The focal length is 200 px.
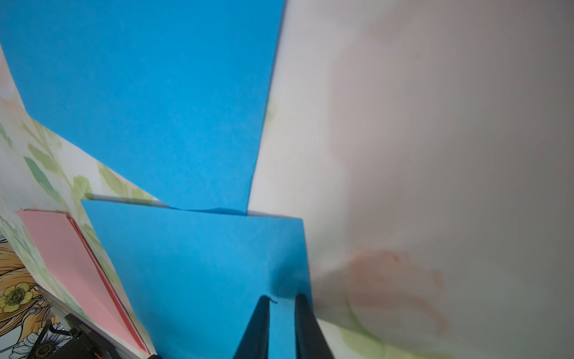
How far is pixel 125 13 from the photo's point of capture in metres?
0.078

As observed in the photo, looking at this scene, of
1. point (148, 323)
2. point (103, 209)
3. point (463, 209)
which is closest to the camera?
point (463, 209)

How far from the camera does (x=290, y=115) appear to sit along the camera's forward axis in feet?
0.212

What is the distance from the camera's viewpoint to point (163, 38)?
74mm

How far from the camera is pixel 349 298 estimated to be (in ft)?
0.270

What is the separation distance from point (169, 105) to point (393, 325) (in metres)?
0.123

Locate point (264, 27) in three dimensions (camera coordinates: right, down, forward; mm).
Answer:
(-5, -43, 58)

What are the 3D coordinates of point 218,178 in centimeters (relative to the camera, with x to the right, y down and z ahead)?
(-2.9, -0.3, 8.9)

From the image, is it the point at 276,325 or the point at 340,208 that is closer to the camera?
the point at 340,208

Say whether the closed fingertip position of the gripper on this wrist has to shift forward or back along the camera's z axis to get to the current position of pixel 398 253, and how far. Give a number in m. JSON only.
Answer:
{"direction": "back", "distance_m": 0.029}

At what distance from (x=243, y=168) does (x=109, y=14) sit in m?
0.080

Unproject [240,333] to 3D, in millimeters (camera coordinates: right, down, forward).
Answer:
(-27, 90, 132)

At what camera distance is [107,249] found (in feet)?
0.606

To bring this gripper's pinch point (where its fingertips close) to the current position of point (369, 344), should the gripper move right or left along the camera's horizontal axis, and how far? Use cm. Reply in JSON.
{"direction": "right", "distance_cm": 3.7}

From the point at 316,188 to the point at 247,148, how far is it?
2.9 centimetres

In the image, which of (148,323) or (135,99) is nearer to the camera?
(135,99)

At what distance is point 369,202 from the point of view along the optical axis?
0.064 metres

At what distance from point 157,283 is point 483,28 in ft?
0.698

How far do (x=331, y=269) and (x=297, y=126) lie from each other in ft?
0.177

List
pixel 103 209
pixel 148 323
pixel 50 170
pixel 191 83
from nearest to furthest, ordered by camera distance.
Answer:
pixel 191 83 < pixel 103 209 < pixel 50 170 < pixel 148 323

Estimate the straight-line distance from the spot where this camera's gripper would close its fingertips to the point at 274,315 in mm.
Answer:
20

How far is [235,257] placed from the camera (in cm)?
10.4

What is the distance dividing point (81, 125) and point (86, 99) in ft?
0.075

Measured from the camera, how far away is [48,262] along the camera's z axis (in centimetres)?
31.4

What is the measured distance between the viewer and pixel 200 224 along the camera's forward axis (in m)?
0.107

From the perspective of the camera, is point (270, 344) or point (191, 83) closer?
point (191, 83)

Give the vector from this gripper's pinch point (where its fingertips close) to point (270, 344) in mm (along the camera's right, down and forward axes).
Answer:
(-8, 37, 25)
